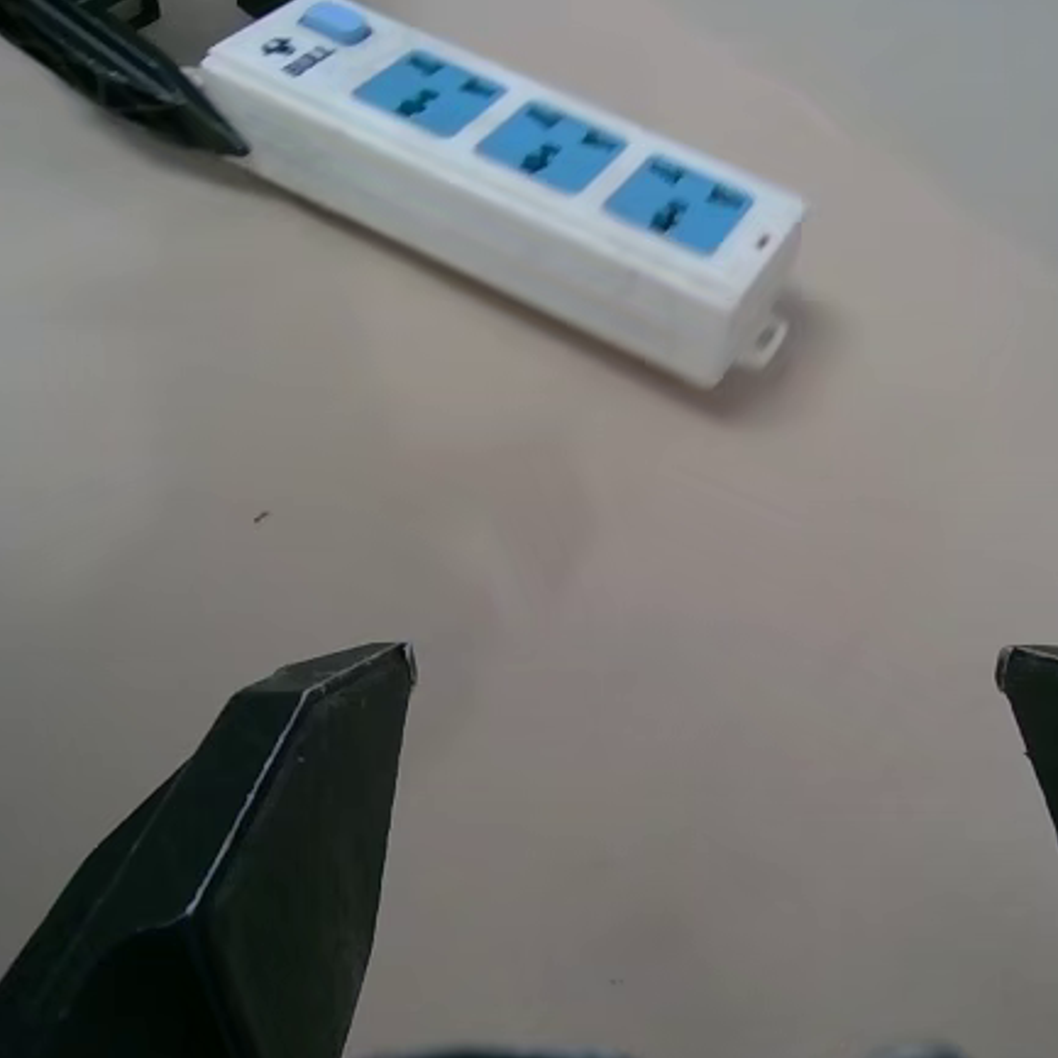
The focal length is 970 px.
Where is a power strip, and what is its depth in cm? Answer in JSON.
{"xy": [653, 245], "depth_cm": 26.5}
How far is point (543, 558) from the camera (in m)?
0.25
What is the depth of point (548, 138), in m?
0.28
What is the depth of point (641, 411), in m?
0.29
